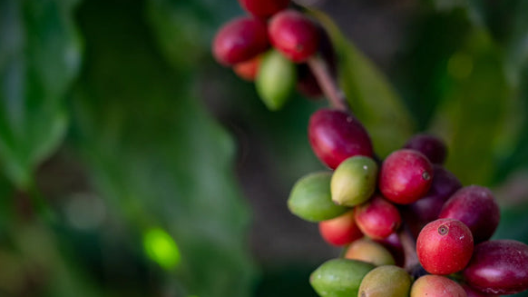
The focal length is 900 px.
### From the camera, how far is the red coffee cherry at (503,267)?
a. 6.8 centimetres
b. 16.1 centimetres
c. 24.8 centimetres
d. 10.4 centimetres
b. 16.1 centimetres

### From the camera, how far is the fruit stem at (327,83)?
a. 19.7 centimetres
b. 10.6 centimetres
a. 19.7 centimetres

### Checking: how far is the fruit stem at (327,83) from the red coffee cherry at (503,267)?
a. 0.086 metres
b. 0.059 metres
b. 0.059 metres

